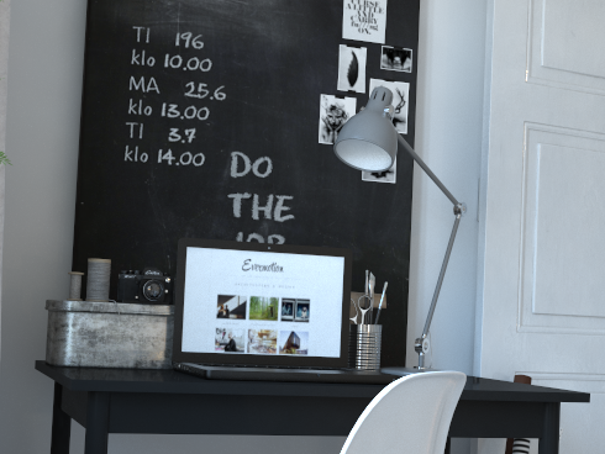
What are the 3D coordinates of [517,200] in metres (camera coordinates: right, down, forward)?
(0.61, -0.08, 3.15)

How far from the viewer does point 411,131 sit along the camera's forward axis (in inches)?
124

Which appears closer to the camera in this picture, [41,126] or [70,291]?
[70,291]

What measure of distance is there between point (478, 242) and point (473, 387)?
0.74 m

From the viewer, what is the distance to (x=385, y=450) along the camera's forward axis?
1.72 meters

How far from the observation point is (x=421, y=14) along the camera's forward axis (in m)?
3.26

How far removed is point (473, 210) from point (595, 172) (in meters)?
0.38

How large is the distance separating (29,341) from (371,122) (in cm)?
105

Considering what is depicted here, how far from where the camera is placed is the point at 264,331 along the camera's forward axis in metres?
2.63

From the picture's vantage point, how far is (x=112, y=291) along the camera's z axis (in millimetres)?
2839

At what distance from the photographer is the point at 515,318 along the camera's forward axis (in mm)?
3124

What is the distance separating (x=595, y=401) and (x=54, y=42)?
1859 millimetres

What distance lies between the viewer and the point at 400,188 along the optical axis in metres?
3.14

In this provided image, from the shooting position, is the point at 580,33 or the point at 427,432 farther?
the point at 580,33

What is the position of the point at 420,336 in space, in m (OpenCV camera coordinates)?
(0.34, 0.32, 3.20)

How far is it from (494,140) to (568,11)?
48 centimetres

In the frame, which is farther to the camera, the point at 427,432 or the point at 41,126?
the point at 41,126

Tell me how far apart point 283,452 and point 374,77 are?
1089mm

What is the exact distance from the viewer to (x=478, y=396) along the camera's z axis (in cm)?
238

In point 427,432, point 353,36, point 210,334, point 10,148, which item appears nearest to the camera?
point 427,432

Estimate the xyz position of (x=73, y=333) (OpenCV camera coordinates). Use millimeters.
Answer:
(-526, 245, 2492)

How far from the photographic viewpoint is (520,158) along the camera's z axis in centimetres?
316

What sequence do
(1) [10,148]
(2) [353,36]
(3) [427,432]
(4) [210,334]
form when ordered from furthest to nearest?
1. (2) [353,36]
2. (1) [10,148]
3. (4) [210,334]
4. (3) [427,432]
